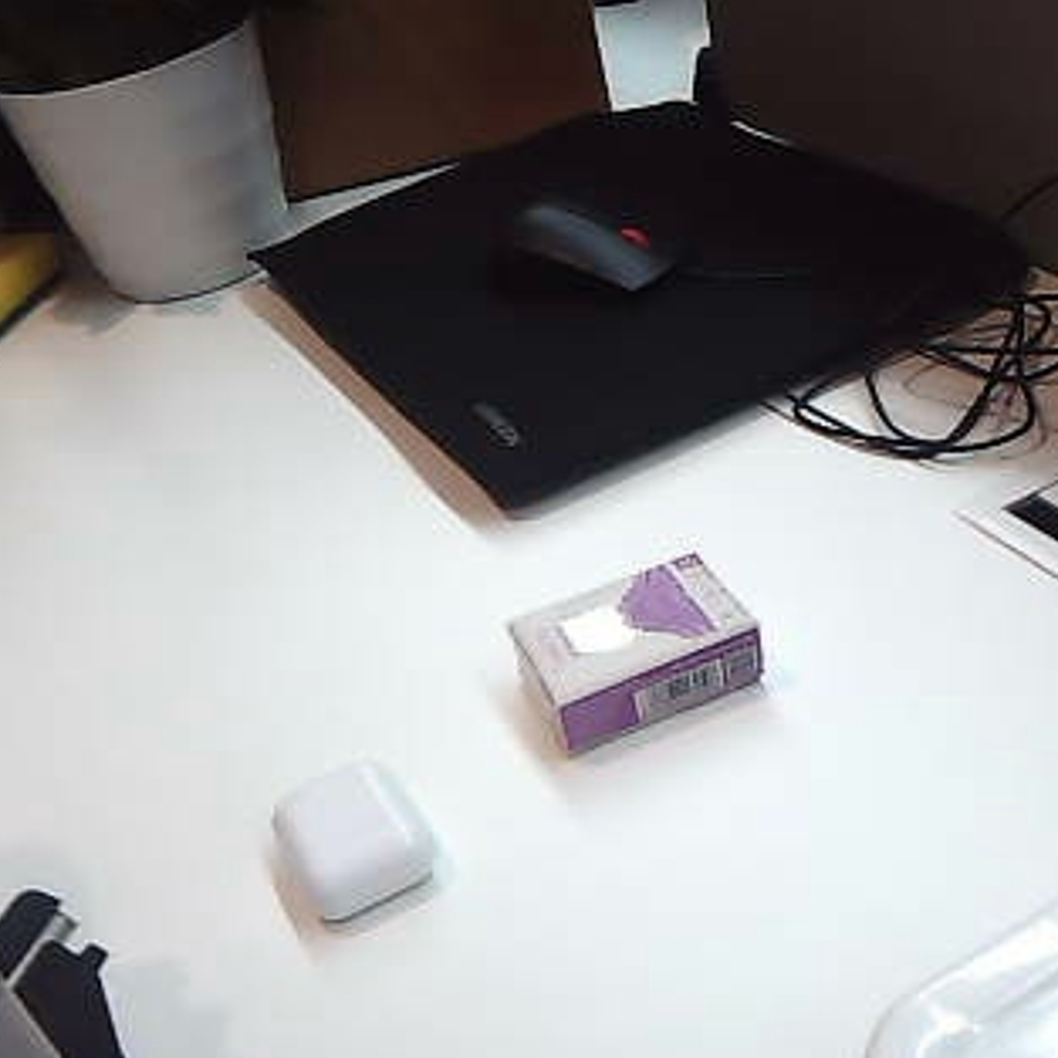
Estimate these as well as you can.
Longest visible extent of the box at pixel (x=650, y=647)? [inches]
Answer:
about 3.0 inches
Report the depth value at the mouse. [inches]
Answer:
about 29.6 inches
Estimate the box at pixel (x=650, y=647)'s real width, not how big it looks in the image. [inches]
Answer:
about 2.1 inches
